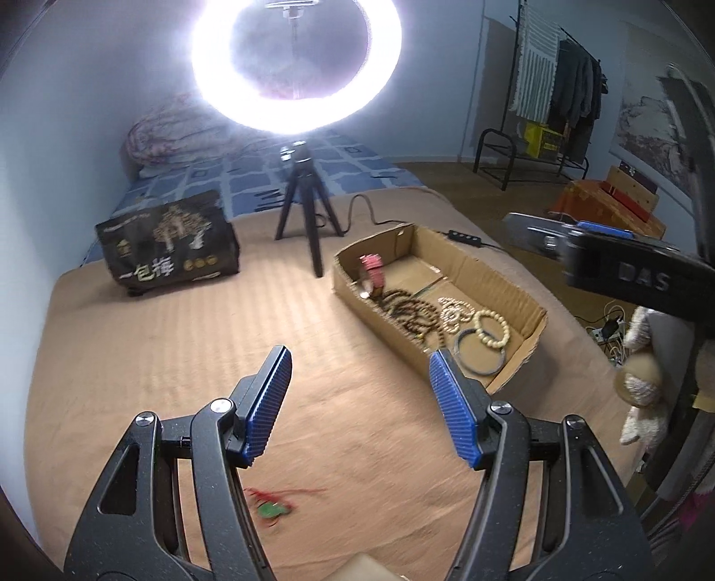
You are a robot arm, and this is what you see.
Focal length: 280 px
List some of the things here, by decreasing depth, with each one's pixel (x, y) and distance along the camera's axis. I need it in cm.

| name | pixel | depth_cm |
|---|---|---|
| yellow box | [544, 142] | 160.0 |
| cardboard box | [415, 258] | 45.6 |
| black tripod | [304, 178] | 37.9 |
| black snack bag | [190, 238] | 35.7 |
| pink bracelet | [372, 277] | 34.7 |
| beaded bracelet | [488, 339] | 32.5 |

